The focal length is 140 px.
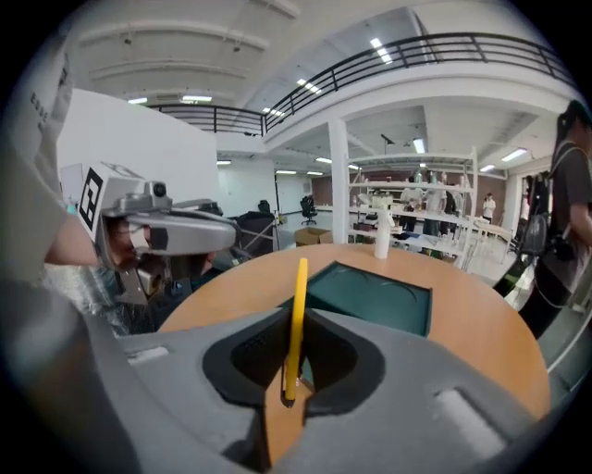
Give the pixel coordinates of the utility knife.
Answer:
(299, 277)

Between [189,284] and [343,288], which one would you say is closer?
[343,288]

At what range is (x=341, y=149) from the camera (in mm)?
2060

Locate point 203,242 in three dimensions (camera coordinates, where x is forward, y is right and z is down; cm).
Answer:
(11.6, -8.8, 0.5)

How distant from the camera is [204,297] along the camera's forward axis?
358 mm

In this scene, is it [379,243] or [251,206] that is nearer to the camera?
[379,243]

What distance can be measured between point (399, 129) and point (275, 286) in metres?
4.05

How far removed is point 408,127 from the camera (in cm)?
214.0

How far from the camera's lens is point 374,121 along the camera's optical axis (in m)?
2.26

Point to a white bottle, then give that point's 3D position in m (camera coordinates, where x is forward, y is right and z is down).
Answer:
(381,233), at (0.495, 0.326, -0.012)

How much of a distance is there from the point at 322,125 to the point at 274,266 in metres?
2.78

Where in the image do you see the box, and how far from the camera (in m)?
[376, 297], 0.235 m

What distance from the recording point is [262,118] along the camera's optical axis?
326.9cm

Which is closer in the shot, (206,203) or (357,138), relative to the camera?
(206,203)

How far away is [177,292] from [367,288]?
72.6cm

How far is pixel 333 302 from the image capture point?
0.25 meters

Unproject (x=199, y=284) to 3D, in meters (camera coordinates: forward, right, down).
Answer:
(0.524, -0.431, 0.210)

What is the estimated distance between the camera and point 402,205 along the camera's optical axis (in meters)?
1.80

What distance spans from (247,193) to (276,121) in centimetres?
248.2

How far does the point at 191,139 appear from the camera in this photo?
1366 millimetres
